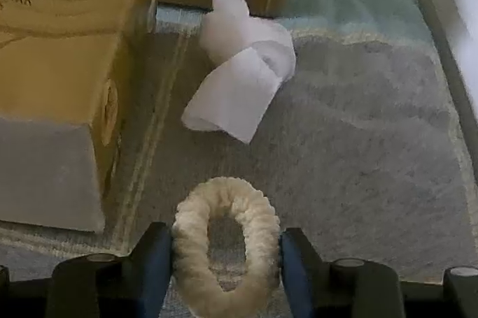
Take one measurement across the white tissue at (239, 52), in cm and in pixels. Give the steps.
Actual size ≈ 4.5 cm
Edge pixels: (200, 43), (295, 67)
Apparent size = √((295 − 200)² + (67 − 43)²) = 98 px
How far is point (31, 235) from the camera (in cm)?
18.7
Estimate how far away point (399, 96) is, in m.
0.256
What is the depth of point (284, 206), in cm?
20.5
